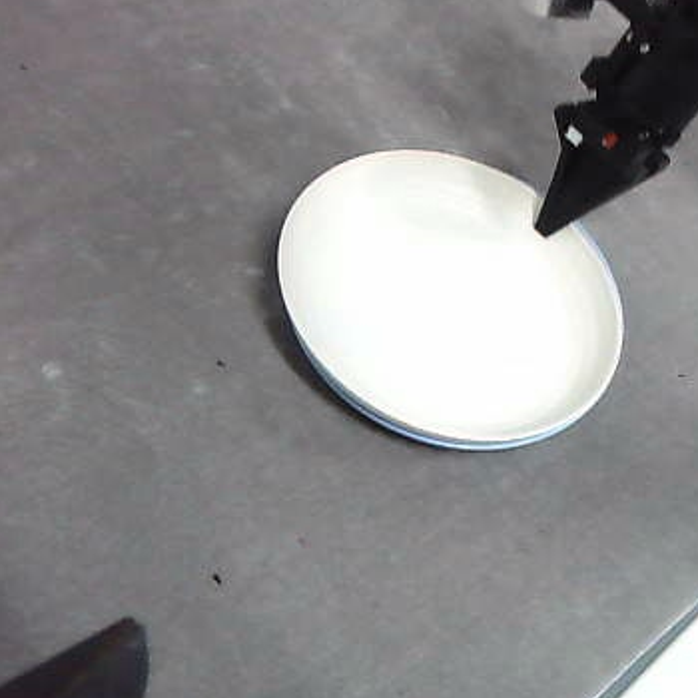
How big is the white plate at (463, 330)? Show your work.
True size ~ 20.5 cm
Edges: (286, 220), (609, 381)
Size in the image = sqrt((609 - 286)**2 + (381 - 220)**2) = 361 px
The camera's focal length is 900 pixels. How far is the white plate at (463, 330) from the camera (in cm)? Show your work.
Depth = focal length * true size / size in the image = 900 * 20.5 / 361 = 51.1 cm
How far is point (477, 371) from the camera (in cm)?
51.9
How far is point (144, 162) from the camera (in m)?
0.539
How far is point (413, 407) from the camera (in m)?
0.491
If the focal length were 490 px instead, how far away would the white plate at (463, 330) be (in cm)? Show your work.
Depth = focal length * true size / size in the image = 490 * 20.5 / 361 = 27.8 cm
